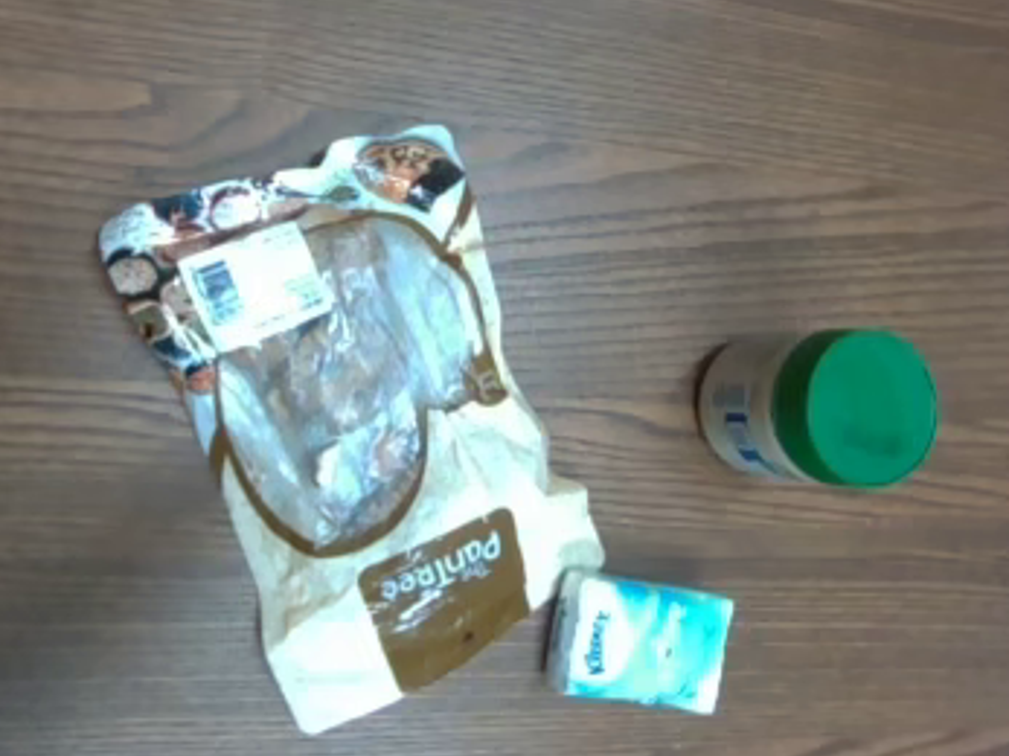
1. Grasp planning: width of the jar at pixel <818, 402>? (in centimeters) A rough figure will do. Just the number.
6
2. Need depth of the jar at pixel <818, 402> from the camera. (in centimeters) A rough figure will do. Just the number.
37
